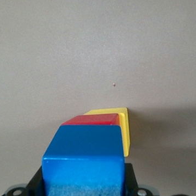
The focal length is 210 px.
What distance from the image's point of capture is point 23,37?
0.968ft

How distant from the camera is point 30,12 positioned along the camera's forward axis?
11.40 inches

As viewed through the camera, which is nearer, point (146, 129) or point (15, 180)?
point (146, 129)

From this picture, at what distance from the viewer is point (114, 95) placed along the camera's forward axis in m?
0.277

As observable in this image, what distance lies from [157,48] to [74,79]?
11.4cm

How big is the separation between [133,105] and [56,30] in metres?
0.143

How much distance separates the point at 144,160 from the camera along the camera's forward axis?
27.7 centimetres

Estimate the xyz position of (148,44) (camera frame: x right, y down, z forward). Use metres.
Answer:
(0.064, -0.067, 0.262)

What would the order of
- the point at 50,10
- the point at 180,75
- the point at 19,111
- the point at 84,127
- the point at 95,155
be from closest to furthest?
the point at 95,155 < the point at 84,127 < the point at 180,75 < the point at 50,10 < the point at 19,111

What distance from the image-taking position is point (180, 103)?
26.1 cm

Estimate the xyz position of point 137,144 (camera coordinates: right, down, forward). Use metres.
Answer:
(0.052, 0.061, 0.277)

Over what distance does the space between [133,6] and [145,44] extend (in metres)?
0.051

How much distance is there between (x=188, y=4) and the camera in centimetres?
24.9

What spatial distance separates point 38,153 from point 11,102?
3.34 inches

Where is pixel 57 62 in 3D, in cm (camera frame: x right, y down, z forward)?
(-5.5, -4.9, 28.8)

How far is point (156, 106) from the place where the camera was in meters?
0.268

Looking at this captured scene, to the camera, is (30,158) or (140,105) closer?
(140,105)

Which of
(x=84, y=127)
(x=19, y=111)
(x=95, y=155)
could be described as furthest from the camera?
(x=19, y=111)

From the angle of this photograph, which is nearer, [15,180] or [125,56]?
[125,56]

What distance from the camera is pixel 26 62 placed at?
298 millimetres

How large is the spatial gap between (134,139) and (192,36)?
0.147m

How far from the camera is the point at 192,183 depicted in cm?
26.7

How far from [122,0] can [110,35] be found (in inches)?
1.78
